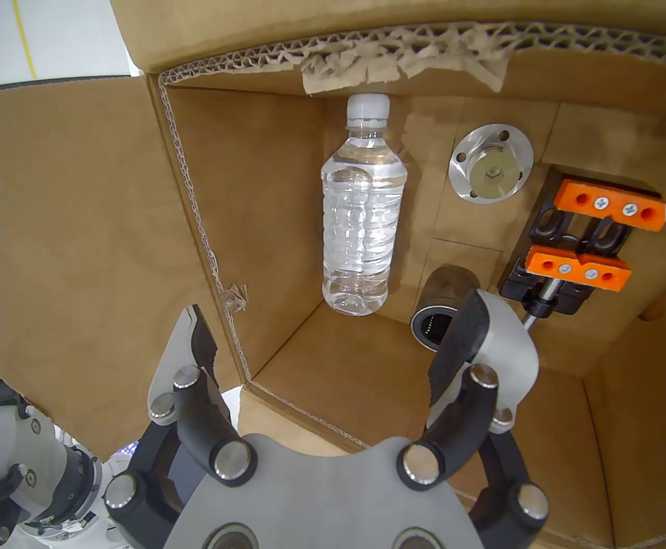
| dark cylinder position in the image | (439, 301) |
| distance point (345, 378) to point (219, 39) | 0.24m |
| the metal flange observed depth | 0.18m |
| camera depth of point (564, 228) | 0.17m |
